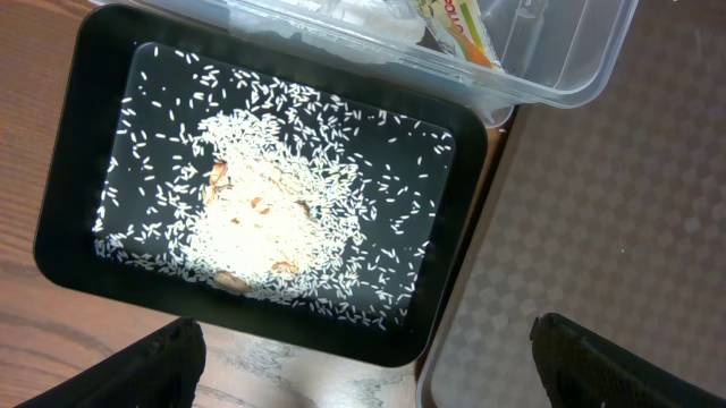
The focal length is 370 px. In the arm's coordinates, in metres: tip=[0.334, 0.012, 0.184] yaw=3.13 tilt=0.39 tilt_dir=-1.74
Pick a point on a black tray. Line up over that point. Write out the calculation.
Black tray: at (119, 27)
Spot straight below the gripper: (347, 229)
Error right in the picture ≈ -0.154 m
Error up in the picture ≈ 0.137 m
Picture right, in the arm's axes = (cos(yaw), sin(yaw)) = (cos(3.13), sin(3.13)) = (-1.000, 0.012)
Picture up, in the arm's axes = (-sin(yaw), cos(yaw)) = (-0.012, -1.000)
Move = error right × picture right + error up × picture up = -0.154 × (-1.000, 0.012) + 0.137 × (-0.012, -1.000) = (0.152, -0.139) m
Target = tip + move = (0.334, 0.012) + (0.152, -0.139) = (0.486, -0.127) m
Distance to move = √(0.152² + (-0.139)²) = 0.206 m
Lined up to begin with (within 0.02 m)? 0.206 ≥ 0.02, so no
